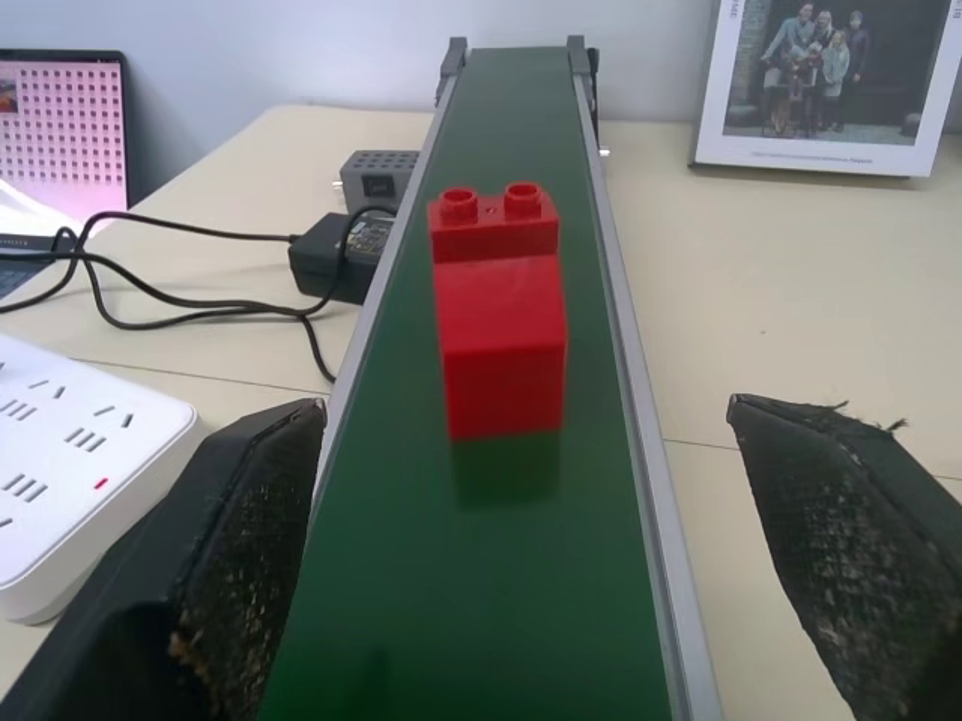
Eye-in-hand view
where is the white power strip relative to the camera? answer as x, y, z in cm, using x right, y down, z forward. (-15.1, 3.3, 23.1)
